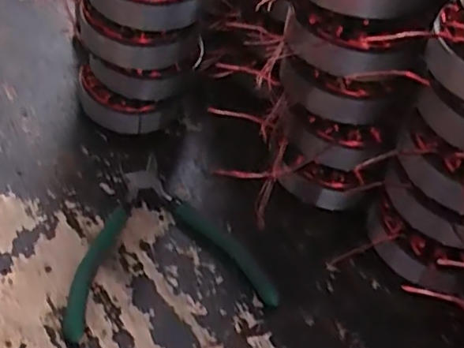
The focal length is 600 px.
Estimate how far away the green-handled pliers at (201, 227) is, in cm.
41.4
